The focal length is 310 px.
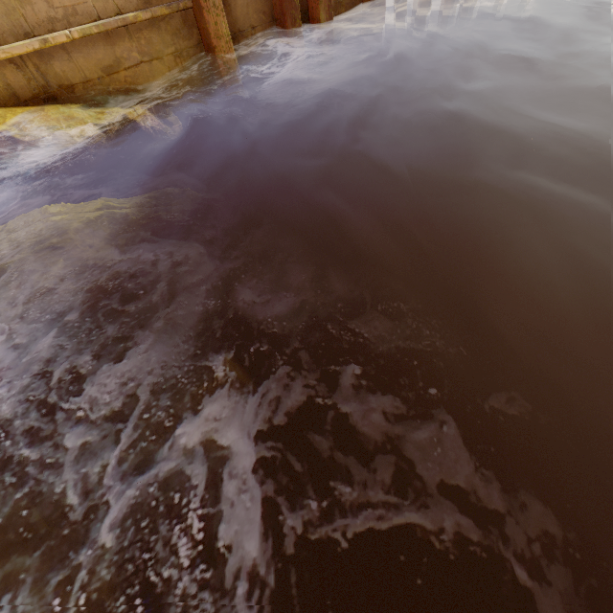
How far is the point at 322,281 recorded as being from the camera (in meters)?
3.00

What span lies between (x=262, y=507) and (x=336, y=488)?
45 cm

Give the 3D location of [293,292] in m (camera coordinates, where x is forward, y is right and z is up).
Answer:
(2.96, -0.12, 0.13)

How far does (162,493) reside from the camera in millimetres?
1680

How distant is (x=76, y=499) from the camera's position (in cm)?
168

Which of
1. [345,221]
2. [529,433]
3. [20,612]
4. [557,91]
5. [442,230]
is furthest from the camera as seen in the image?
[557,91]

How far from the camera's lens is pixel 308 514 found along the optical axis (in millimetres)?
1797

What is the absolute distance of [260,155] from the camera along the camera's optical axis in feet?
16.5

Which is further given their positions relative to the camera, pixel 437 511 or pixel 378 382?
pixel 378 382

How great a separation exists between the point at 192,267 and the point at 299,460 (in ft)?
6.99

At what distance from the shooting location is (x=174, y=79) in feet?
19.1

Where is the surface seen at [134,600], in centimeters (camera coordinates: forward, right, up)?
(145, -82, -139)

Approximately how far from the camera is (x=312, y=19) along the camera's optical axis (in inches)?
262

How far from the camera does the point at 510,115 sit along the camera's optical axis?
470 centimetres

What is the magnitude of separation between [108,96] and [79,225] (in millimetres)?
3753

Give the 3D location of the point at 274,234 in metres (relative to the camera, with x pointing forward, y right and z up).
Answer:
(3.60, -0.38, 0.85)

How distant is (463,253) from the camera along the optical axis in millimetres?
2975

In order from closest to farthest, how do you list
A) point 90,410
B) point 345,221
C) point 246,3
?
1. point 90,410
2. point 345,221
3. point 246,3

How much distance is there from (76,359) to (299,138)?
15.2 ft

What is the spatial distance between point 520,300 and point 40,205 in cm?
666

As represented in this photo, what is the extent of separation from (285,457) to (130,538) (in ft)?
2.99

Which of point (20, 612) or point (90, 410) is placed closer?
point (20, 612)

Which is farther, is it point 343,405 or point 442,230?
point 442,230
